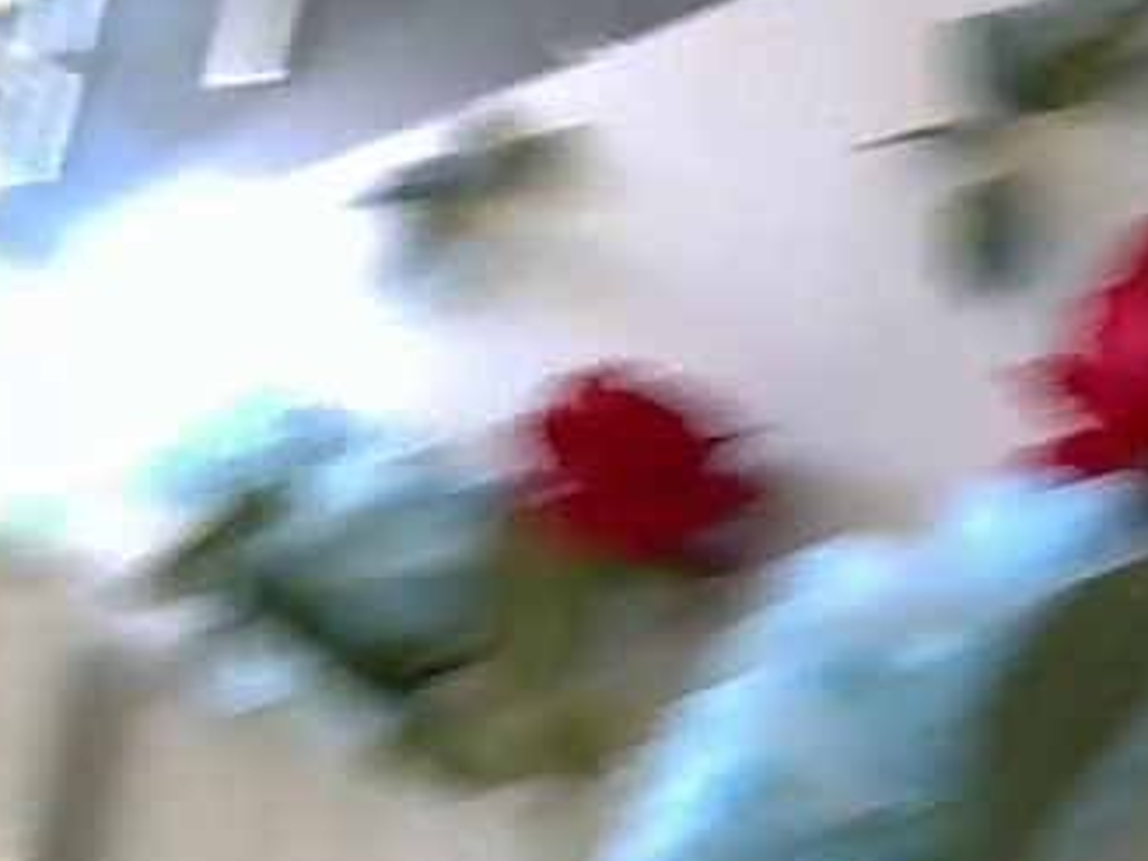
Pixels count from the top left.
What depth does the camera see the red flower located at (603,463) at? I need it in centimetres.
~43.5 centimetres.

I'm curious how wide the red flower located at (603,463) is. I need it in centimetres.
~6.9 centimetres.

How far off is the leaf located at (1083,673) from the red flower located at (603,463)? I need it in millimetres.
~181 millimetres.

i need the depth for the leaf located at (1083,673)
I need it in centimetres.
~32.0 centimetres.

